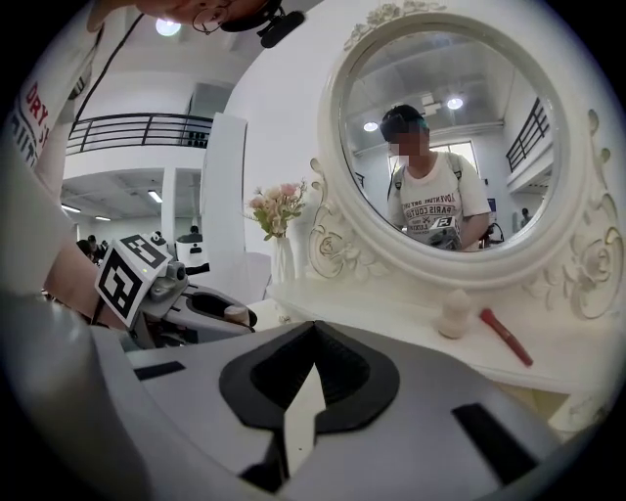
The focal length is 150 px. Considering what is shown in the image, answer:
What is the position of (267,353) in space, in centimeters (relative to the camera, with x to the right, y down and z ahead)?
(-2.2, 4.9, 5.8)

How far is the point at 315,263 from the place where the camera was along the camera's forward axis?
15.39 inches

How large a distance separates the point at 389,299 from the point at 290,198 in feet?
1.082

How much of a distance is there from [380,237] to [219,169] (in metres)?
1.076

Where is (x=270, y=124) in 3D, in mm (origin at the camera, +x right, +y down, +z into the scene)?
(-213, -603, 581)

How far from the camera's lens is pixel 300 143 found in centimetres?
41.5

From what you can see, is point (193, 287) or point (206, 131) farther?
point (206, 131)

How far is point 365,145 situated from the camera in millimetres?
280

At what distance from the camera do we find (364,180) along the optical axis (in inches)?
11.44

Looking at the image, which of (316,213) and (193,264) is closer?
(316,213)

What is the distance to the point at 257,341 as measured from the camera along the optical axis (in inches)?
2.71

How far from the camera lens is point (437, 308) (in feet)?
0.629

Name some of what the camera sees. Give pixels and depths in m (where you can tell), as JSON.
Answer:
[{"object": "small container", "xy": [235, 315], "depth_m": 0.157}, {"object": "oval mirror", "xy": [444, 147]}]

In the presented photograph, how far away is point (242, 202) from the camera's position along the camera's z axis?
95.7 centimetres

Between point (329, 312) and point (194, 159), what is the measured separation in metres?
3.611

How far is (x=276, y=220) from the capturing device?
0.375 m

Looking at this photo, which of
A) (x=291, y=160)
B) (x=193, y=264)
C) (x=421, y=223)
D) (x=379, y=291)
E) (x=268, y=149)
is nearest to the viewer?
(x=421, y=223)

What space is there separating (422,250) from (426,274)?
0.040m
